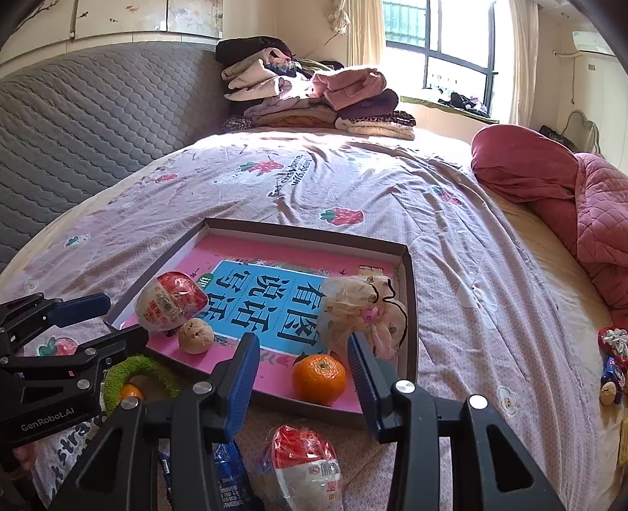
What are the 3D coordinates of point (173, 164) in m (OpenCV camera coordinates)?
(-0.425, -0.286, 0.657)

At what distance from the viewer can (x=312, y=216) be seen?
429mm

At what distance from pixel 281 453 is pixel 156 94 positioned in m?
1.179

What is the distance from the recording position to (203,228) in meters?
0.364

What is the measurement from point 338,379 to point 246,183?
46.1 cm

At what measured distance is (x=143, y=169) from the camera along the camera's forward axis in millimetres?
709

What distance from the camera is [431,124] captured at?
2231 mm

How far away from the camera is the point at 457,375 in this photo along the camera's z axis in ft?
0.617

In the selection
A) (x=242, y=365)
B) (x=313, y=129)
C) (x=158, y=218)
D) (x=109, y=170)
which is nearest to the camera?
(x=242, y=365)

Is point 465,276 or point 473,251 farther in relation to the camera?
point 473,251

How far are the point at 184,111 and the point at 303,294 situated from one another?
1.113 meters

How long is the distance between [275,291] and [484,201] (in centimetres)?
51.3

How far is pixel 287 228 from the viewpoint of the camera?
0.346 meters

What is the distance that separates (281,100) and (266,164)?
28.50 inches

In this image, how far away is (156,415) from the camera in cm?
5.8

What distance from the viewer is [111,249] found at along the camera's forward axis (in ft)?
1.115

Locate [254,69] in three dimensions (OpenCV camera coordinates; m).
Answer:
(-0.286, -0.946, 1.001)

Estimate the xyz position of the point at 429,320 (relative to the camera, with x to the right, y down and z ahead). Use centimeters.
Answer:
(12.7, 6.9, 25.1)

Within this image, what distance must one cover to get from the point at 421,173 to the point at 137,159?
94.8 centimetres

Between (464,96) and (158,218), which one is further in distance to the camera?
(464,96)

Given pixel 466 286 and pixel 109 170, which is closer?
pixel 466 286

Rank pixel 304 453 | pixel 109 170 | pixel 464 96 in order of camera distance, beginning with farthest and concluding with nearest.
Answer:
pixel 464 96
pixel 109 170
pixel 304 453

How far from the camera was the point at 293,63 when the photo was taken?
1.181 metres
